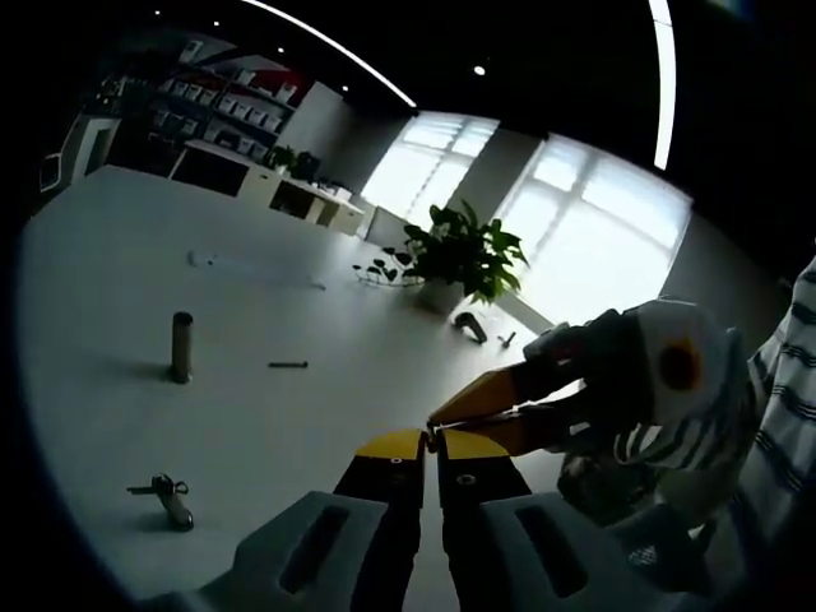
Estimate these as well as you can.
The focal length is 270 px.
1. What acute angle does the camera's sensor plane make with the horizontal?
74 degrees
